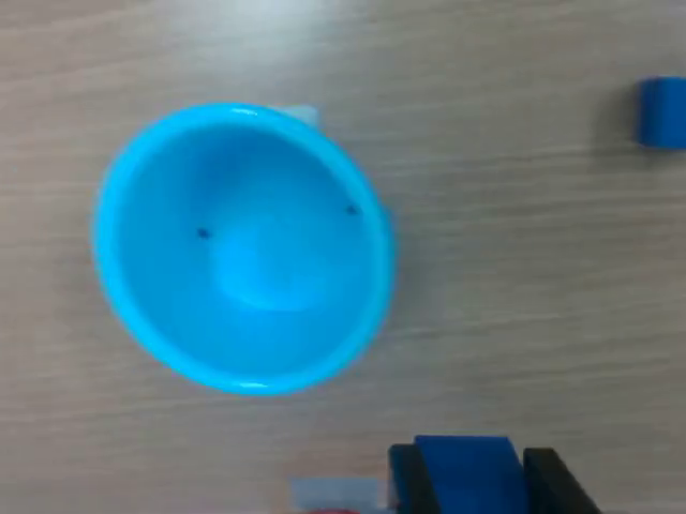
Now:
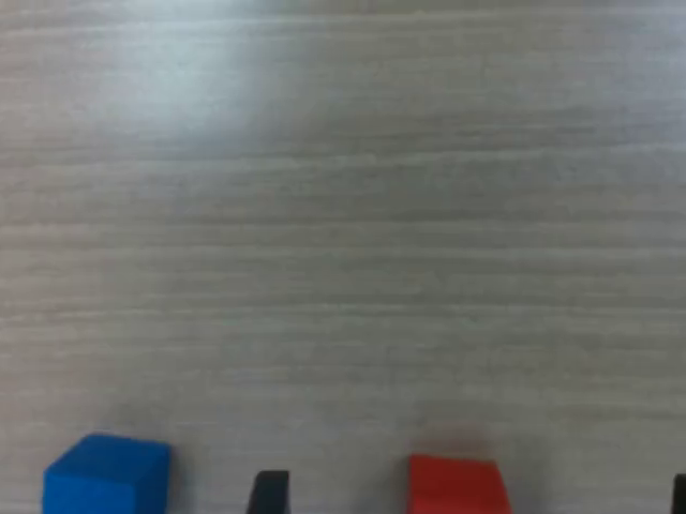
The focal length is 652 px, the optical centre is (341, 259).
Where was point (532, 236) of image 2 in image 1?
out of view
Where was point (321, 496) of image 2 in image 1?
out of view
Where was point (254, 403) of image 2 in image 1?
out of view
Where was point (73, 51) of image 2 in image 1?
out of view
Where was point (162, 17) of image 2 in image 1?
out of view
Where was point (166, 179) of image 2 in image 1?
out of view
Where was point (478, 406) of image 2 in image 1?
out of view
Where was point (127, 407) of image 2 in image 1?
[679, 58]
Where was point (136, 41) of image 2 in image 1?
out of view
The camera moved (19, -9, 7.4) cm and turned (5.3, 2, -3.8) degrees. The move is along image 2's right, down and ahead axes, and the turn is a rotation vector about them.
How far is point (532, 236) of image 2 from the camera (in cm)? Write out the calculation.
Match in image 1: out of view, so can't triangulate
Depth by eye ≈ 17.9 cm
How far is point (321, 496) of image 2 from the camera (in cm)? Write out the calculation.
Match in image 1: out of view, so can't triangulate
Depth by eye ≈ 19.5 cm
